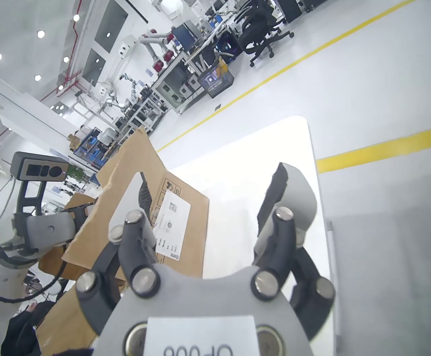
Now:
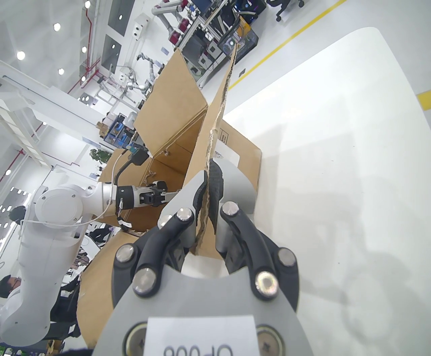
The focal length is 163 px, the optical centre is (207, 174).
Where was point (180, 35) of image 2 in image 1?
[164, 64]
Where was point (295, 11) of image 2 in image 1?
[266, 59]
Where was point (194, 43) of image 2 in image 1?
[177, 74]
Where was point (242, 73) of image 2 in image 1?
[218, 108]
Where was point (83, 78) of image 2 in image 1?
[61, 87]
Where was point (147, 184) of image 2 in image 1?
hidden
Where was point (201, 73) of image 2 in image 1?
[181, 101]
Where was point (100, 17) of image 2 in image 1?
[87, 31]
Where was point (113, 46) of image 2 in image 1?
[97, 60]
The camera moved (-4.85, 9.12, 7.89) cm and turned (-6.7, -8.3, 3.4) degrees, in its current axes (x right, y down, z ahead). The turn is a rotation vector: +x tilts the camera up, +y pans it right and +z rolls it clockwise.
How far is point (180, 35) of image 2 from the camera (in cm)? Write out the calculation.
Same point in image 1: (164, 64)
Lens distortion: too large to triangulate
Depth ≈ 335.3 cm
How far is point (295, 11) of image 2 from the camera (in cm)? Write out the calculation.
Same point in image 1: (266, 59)
Lens distortion: too large to triangulate
Depth ≈ 184.7 cm
